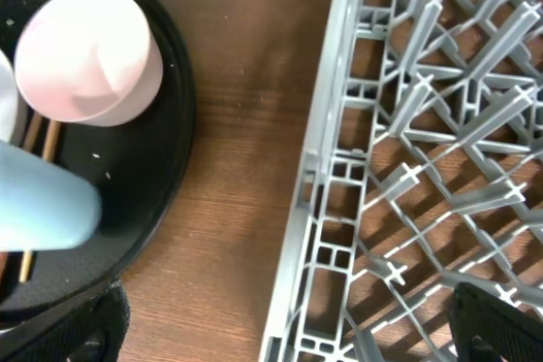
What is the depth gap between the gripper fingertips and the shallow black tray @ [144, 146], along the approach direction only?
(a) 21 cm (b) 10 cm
a
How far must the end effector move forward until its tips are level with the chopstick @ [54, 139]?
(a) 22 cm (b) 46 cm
a
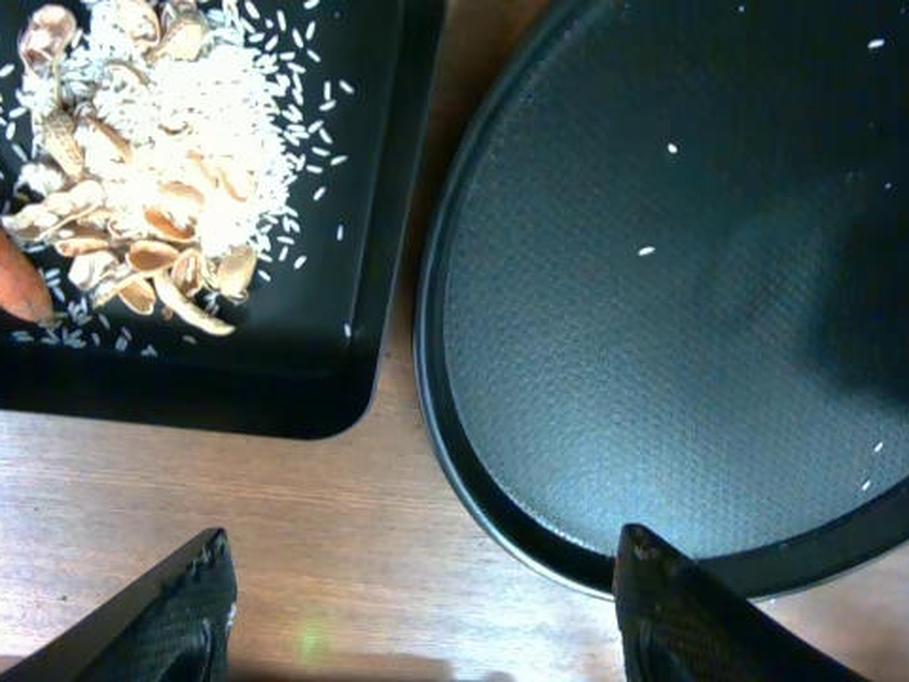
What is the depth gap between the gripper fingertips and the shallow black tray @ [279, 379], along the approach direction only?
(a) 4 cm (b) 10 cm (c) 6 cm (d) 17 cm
d
